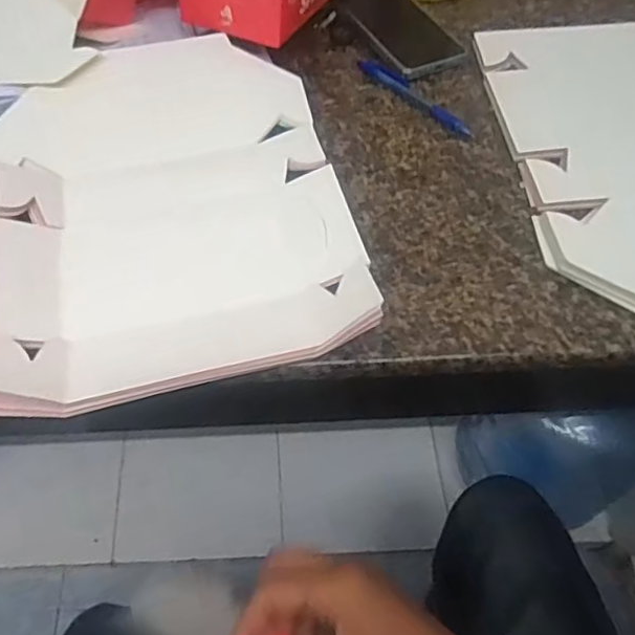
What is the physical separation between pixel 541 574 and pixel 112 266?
0.48 metres

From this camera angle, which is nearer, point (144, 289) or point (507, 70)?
point (144, 289)

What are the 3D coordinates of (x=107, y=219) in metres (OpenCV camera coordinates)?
(-0.174, -0.082, 0.515)

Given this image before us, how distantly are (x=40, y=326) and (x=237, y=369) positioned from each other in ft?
0.48

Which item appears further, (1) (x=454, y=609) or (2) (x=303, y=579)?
(1) (x=454, y=609)

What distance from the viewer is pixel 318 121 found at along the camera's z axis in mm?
590

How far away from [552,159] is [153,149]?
0.35m

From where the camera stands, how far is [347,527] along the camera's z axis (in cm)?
116.2

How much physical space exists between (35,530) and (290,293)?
0.94 meters

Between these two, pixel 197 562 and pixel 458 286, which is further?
pixel 197 562

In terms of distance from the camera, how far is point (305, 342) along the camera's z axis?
1.450 feet

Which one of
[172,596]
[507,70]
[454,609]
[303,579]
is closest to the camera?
[303,579]

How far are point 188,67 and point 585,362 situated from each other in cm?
41.9

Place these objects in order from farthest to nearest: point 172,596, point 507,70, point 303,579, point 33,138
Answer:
point 172,596 > point 507,70 > point 33,138 > point 303,579

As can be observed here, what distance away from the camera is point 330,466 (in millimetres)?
1192

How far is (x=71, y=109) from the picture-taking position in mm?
551

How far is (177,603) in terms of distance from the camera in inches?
45.25

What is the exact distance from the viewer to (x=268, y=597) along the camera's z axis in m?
0.37

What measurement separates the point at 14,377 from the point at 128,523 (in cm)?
83.2

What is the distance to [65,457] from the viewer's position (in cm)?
116.3

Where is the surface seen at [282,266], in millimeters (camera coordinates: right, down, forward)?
(-28, -40, 488)

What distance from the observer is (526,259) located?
51.1 cm

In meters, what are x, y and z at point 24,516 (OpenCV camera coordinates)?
(-0.536, 0.358, 1.167)
